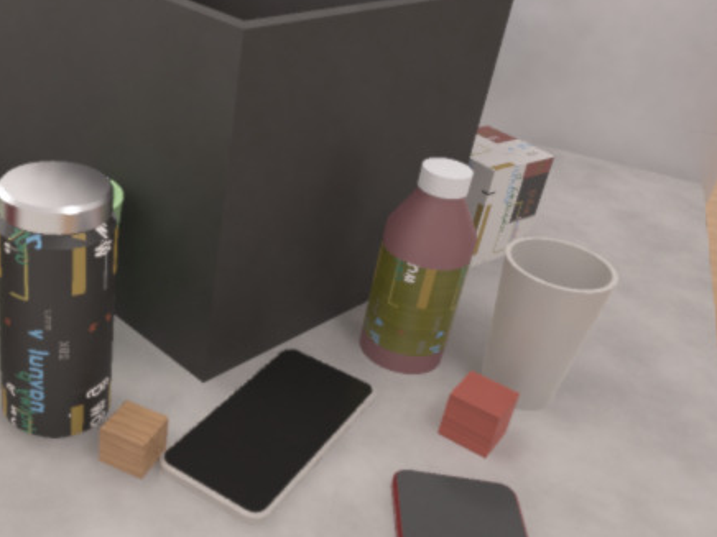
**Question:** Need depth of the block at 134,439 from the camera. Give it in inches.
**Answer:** 16.6 inches

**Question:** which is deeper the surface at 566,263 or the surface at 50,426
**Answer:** the surface at 566,263

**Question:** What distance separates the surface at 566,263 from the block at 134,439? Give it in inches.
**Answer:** 11.6 inches

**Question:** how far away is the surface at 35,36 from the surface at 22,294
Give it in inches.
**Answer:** 8.4 inches

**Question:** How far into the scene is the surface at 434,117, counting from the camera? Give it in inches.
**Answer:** 23.2 inches

